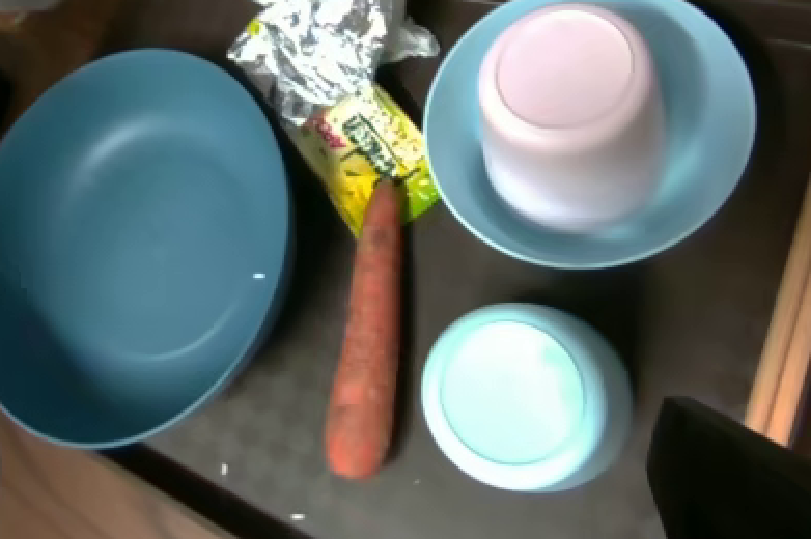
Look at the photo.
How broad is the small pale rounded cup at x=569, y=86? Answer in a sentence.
The small pale rounded cup at x=569, y=86 has a width of 0.059 metres.
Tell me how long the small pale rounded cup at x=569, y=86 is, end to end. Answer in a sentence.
The estimate for the length of the small pale rounded cup at x=569, y=86 is 0.087 metres.
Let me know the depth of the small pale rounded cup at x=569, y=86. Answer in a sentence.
The depth at the small pale rounded cup at x=569, y=86 is 0.223 metres.
